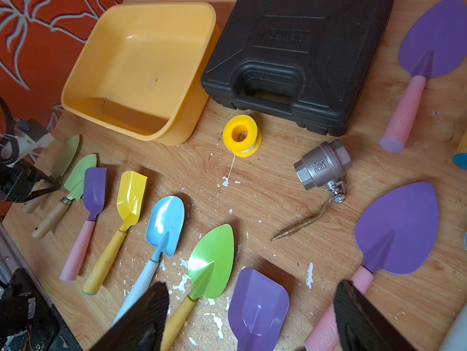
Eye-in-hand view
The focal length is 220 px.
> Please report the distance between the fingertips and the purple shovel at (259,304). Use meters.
Roughly 0.219 meters.
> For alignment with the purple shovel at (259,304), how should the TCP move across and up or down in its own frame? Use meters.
0.009 meters to the right; 0.185 meters down.
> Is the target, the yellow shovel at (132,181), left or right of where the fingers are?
Left.
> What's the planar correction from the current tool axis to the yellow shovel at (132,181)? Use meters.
0.225 meters to the left; 0.117 meters down.
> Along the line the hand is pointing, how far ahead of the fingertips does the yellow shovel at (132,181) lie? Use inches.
Roughly 11.5 inches.
